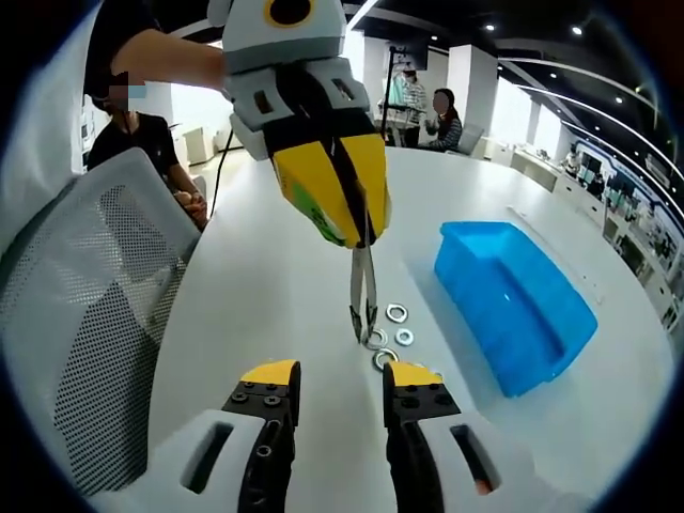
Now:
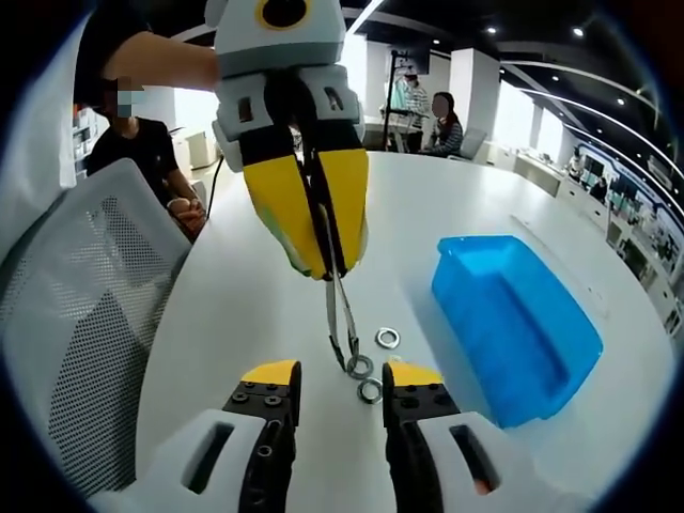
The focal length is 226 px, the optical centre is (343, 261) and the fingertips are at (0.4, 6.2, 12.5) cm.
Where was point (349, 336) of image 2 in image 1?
[367, 307]
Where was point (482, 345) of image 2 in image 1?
[483, 321]
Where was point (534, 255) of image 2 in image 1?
[531, 242]
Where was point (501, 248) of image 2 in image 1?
[499, 233]
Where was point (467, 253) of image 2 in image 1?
[468, 236]
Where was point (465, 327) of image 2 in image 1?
[467, 304]
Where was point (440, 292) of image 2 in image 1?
[443, 273]
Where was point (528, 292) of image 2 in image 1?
[524, 274]
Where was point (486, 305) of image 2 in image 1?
[486, 284]
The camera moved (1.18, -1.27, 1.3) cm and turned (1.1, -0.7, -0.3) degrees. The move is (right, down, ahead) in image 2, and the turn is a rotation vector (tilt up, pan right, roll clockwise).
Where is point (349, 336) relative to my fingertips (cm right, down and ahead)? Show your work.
Match in image 1: (367, 307)
Lens distortion: too large to triangulate
Estimated depth: about 11.7 cm
Right of the camera: about 0.3 cm
Down from the camera: about 4.1 cm
From the fingertips = (right, down, depth) - fingertips = (0.3, 4.1, 11.7) - (0.4, 6.2, 12.5) = (-0.1, -2.1, -0.8) cm
Is that point where the fingertips would close? no
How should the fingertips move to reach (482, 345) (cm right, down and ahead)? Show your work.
Match in image 1: (483, 321)
Lens distortion: too large to triangulate
Estimated depth: about 13.5 cm
Right of the camera: about 10.2 cm
Down from the camera: about 6.2 cm
From the fingertips = (right, down, depth) - fingertips = (10.2, 6.2, 13.5) - (0.4, 6.2, 12.5) = (9.8, 0.0, 1.0) cm
Is that point where the fingertips would close? no
